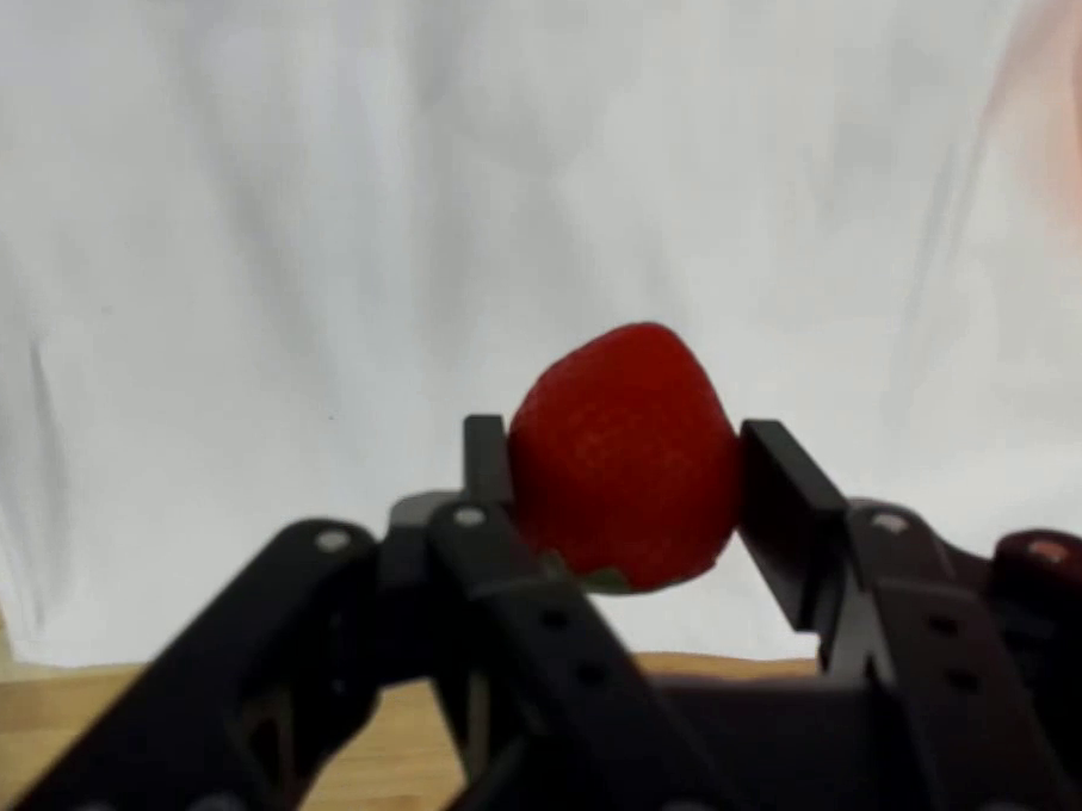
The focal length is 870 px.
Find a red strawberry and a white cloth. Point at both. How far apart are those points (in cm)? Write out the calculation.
Red strawberry: at (622, 439), depth ≈ 15.5 cm
White cloth: at (283, 186), depth ≈ 24.5 cm
Gap in the image plane ≈ 10.3 cm
Depth gap = 24.5 - 15.5 = 9.0 cm
Straight-line distance = √(gap in the image plane² + depth gap²) = √(10.3² + 9.0²) = 13.7 cm
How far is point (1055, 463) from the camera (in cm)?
28.4
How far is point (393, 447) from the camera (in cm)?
28.4
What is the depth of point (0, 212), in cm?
25.0
